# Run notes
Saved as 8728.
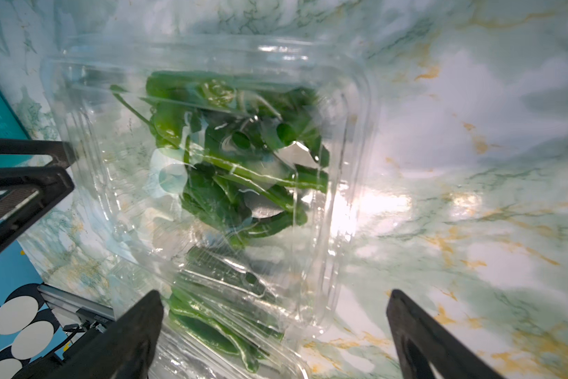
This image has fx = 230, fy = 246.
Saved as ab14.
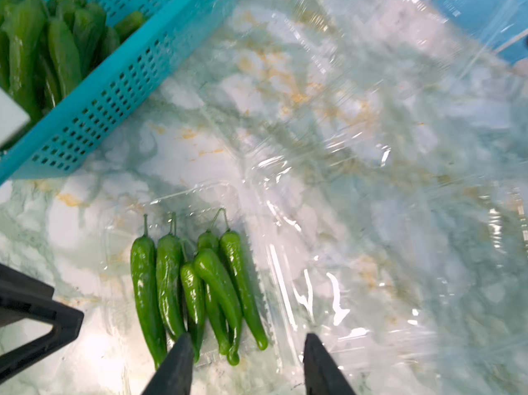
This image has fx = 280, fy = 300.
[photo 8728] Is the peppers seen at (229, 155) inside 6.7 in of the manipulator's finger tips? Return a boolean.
true

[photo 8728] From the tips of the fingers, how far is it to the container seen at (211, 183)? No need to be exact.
4 in in a straight line.

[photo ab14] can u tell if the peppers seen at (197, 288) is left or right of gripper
My answer: left.

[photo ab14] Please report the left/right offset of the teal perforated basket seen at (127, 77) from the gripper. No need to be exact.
4 in to the left, more or less.

